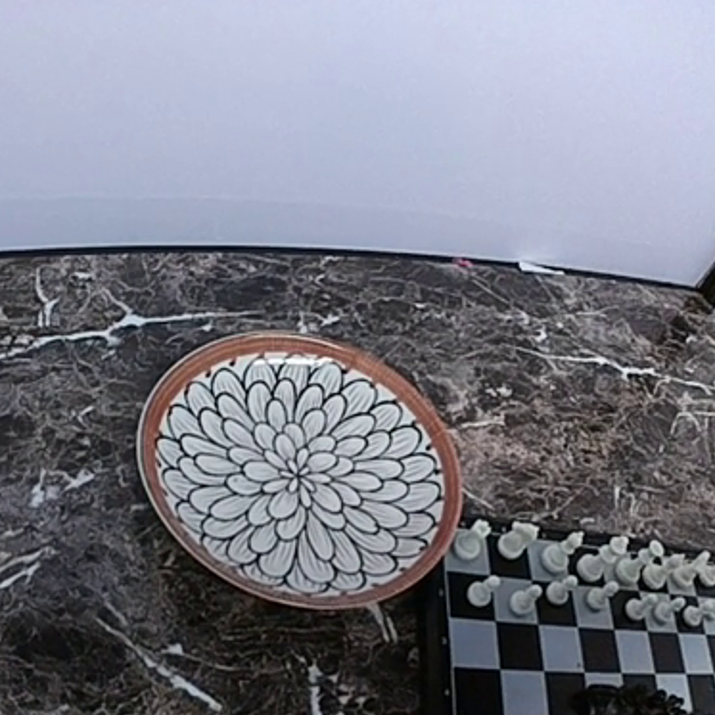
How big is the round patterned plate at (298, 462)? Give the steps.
Actual size ≈ 20.3 cm
Opposite edges: (140, 470), (459, 470)
Size in pixels = 459 - 140 = 319 px
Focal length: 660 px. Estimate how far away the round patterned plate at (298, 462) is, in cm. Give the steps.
Depth = focal length · actual size / size in pixels = 660 · 20.3 / 319 = 42.0 cm
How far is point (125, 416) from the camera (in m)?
0.438
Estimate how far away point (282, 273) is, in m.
0.562
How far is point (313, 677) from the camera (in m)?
0.357
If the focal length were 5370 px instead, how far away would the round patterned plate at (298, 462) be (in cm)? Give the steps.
Depth = focal length · actual size / size in pixels = 5370 · 20.3 / 319 = 341.7 cm
